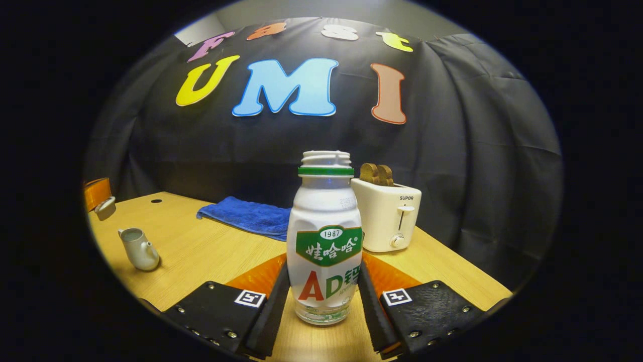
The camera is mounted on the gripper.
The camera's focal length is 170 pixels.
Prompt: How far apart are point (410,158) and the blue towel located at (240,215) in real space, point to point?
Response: 0.588 metres

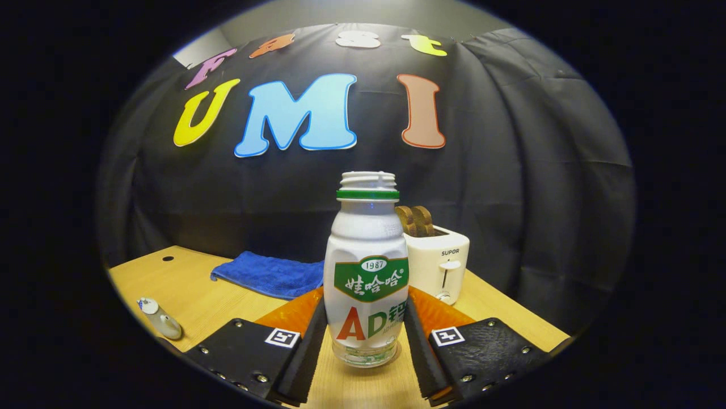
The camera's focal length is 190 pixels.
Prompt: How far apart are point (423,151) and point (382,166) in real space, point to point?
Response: 0.137 metres

